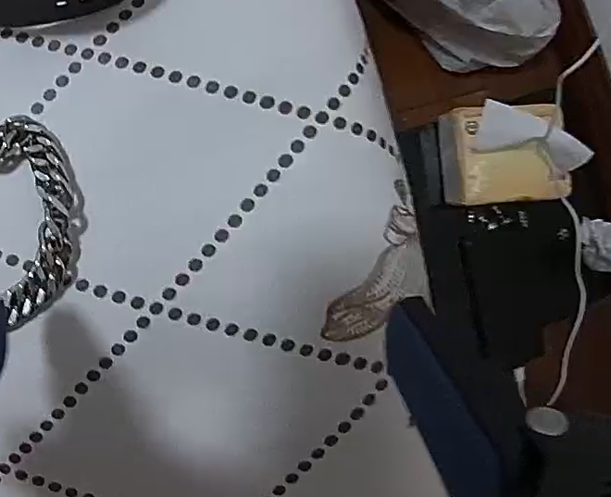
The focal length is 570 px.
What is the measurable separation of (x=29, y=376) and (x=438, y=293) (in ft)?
1.659

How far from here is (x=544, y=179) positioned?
0.556m

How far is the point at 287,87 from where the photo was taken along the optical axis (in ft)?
0.474

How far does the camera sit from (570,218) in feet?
2.042

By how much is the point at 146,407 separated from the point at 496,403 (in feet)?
0.299

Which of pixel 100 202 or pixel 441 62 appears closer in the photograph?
pixel 100 202

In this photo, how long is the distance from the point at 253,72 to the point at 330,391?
86 millimetres

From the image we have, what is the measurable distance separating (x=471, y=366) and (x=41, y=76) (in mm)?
124

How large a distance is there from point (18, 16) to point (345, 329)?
0.117 metres

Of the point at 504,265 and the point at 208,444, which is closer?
the point at 208,444

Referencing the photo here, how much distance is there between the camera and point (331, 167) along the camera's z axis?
14.7 cm

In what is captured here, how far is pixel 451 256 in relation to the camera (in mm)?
595

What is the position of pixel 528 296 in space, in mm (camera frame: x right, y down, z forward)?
(253, 61, 613)

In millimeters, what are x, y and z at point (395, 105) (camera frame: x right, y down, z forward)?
(102, -153, 609)

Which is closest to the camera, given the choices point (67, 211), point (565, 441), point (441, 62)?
point (565, 441)

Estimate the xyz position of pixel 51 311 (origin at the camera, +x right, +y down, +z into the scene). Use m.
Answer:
(-0.064, 0.018, 0.136)

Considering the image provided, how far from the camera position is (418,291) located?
157mm

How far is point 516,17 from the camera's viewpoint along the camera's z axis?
1.691ft

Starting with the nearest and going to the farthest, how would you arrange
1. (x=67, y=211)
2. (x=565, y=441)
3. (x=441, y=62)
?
(x=565, y=441), (x=67, y=211), (x=441, y=62)

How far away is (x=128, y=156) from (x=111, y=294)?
0.036m

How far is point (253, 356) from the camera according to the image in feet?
0.476

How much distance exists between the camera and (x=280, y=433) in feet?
0.481
